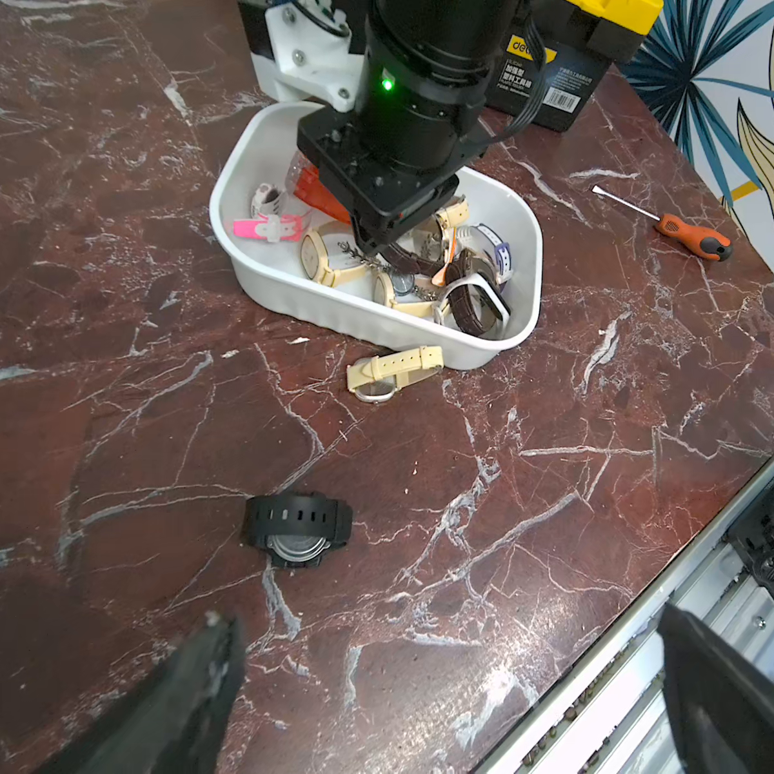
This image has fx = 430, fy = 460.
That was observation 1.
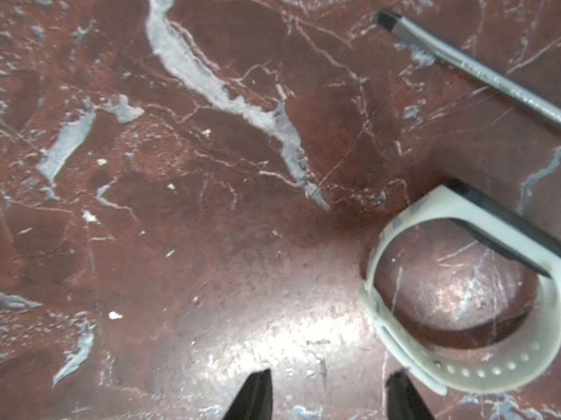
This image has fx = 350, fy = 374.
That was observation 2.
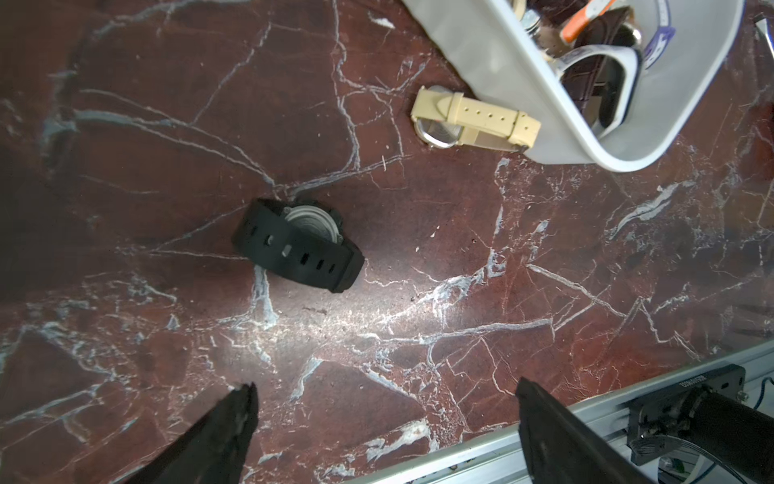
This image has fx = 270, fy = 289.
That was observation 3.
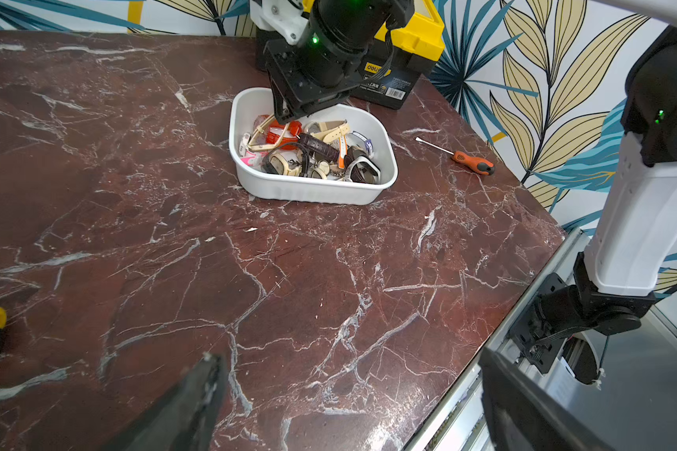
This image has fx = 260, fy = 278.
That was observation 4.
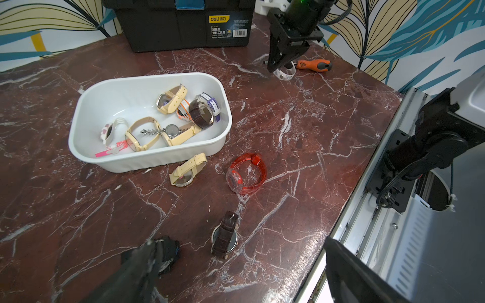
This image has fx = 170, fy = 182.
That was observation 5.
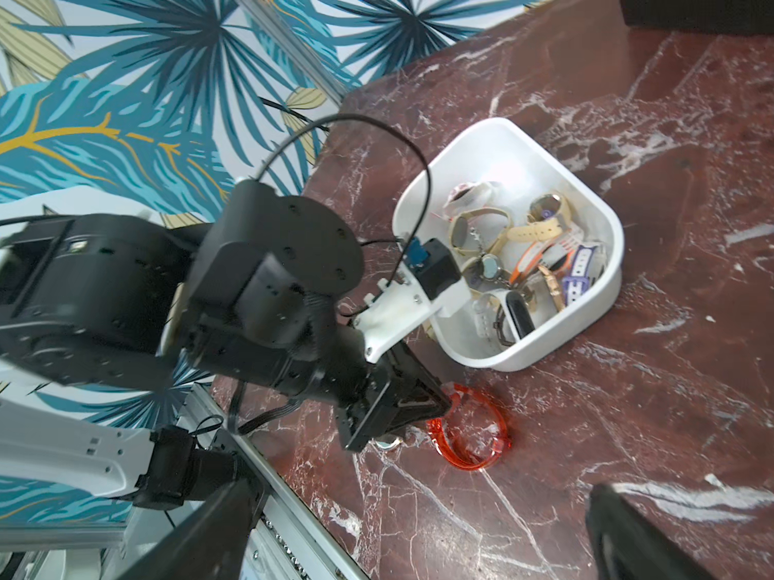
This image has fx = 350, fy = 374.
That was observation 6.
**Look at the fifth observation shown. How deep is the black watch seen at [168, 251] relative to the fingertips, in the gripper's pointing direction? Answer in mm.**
73

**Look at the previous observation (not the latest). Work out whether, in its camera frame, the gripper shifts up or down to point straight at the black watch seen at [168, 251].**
down

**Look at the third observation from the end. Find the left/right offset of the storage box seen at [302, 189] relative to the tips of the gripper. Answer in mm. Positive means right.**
-69

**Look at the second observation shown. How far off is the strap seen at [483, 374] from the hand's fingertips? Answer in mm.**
75

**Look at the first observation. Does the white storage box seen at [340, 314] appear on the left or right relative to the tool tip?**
left

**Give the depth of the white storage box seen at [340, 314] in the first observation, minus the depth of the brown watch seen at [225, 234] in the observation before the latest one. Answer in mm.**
102

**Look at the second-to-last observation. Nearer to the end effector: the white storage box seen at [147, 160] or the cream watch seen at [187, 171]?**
cream watch

